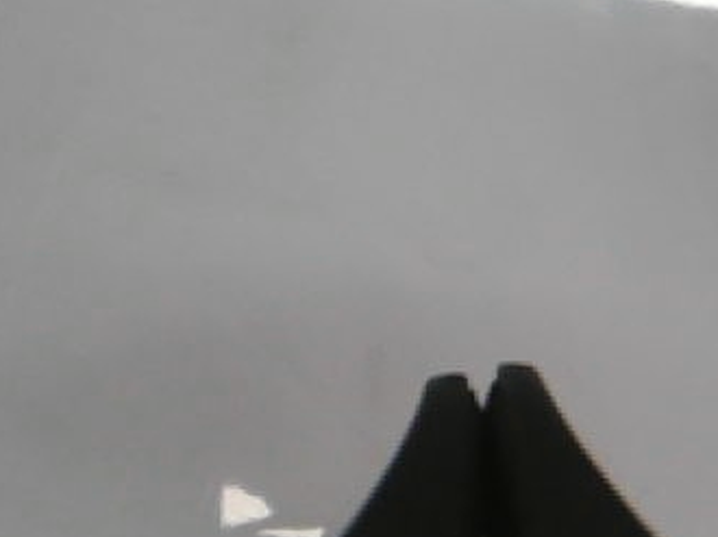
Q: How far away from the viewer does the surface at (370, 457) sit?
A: 0.204 m
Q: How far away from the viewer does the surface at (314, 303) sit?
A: 0.207 m
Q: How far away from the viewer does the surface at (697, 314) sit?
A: 0.202 m
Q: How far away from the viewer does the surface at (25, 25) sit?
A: 0.208 m
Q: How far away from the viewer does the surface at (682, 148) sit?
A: 0.207 m
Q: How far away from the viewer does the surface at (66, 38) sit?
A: 0.207 m
